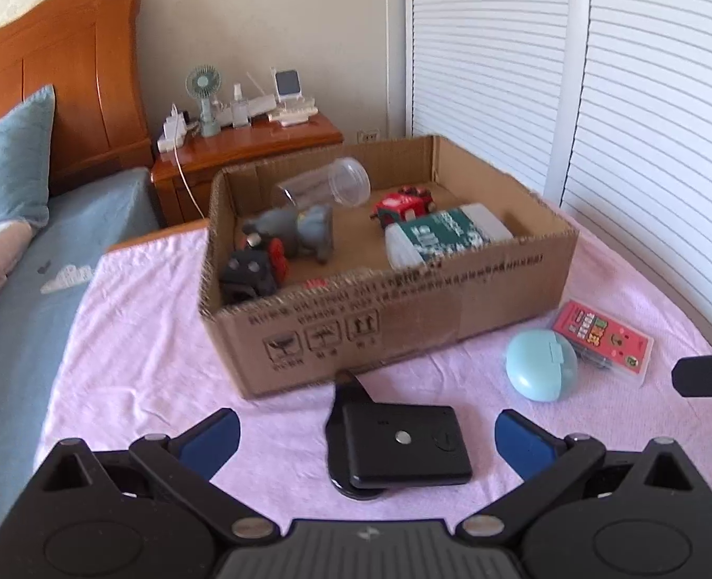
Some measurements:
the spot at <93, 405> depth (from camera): 24.1 cm
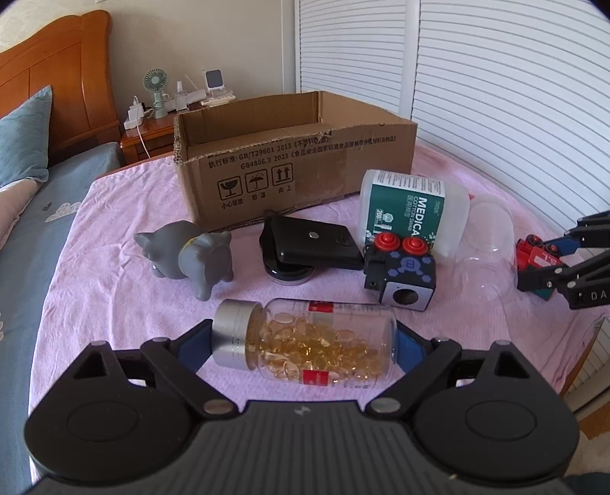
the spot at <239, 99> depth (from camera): 118.1 cm
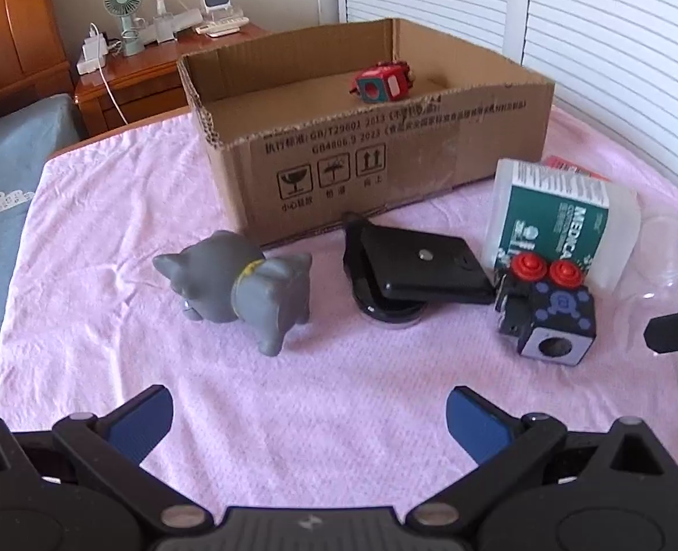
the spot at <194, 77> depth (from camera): 38.1 cm
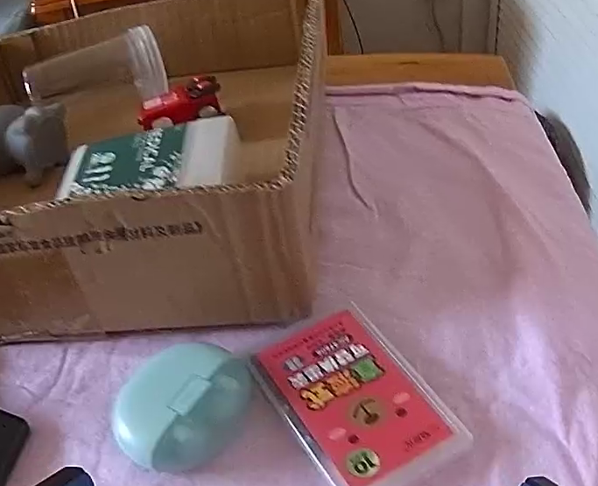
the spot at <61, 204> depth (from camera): 24.0 cm
